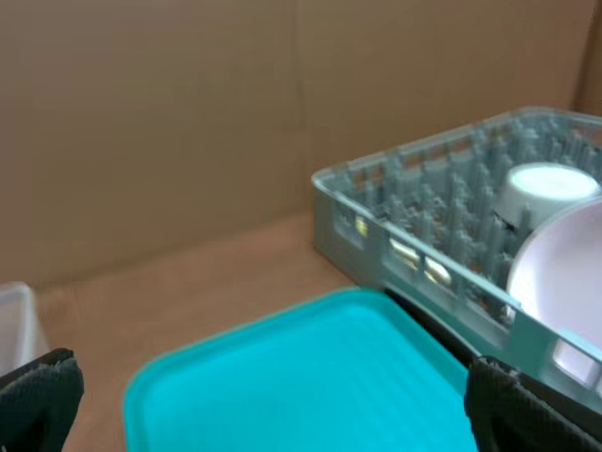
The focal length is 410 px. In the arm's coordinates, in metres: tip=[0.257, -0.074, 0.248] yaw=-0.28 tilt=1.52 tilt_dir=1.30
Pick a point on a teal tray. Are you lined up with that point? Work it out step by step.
Teal tray: pixel (332, 378)
Going straight down, the gripper lands: below the image
Error right in the image ≈ 0.031 m
Error up in the image ≈ 0.208 m
Image right, in the arm's axes = (cos(yaw), sin(yaw)) = (cos(-0.28), sin(-0.28)) = (0.961, -0.276)
Image up, in the arm's axes = (-sin(yaw), cos(yaw)) = (0.276, 0.961)
Move = error right * image right + error up * image up = 0.031 * (0.961, -0.276) + 0.208 * (0.276, 0.961) = (0.087, 0.191) m
Goal = tip + move = (0.257, -0.074) + (0.087, 0.191) = (0.344, 0.117) m
Distance to move = sqrt(0.087^2 + 0.191^2) = 0.210 m
Lined up (within 0.02 m)? 0.210 >= 0.02, so no
